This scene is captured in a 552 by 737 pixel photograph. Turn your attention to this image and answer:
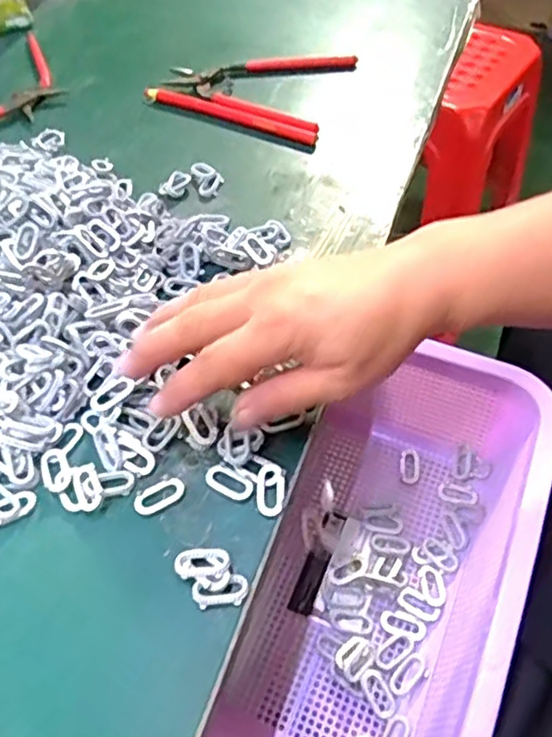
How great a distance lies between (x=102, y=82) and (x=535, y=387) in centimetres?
45.4

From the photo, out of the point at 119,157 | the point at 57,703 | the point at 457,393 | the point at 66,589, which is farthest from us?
the point at 119,157

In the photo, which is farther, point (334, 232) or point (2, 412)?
point (334, 232)

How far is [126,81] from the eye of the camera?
1.851 feet

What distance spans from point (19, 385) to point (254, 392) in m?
0.133

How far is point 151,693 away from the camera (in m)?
0.263

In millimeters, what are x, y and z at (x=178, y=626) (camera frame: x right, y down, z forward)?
(-42, 113, 277)

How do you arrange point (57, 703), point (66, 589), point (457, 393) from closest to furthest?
point (57, 703)
point (66, 589)
point (457, 393)

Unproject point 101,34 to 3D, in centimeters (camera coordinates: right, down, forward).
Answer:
(-17.6, -33.5, 63.2)

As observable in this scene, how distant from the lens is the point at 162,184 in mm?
457

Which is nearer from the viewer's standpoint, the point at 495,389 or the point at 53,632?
the point at 53,632

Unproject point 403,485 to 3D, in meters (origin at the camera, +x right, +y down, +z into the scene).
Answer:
(0.084, 0.076, 0.418)

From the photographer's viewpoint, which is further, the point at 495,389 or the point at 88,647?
the point at 495,389

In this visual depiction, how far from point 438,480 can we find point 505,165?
923 millimetres

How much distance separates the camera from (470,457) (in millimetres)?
417

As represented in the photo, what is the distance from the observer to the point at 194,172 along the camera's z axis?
18.27 inches

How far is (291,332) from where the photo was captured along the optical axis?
0.274 metres

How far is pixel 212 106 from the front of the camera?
50.7 centimetres

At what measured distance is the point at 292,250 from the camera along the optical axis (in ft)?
1.358

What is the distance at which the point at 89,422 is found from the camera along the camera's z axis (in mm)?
339

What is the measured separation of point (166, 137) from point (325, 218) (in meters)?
0.158

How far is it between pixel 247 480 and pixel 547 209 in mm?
192

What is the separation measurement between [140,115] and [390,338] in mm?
354
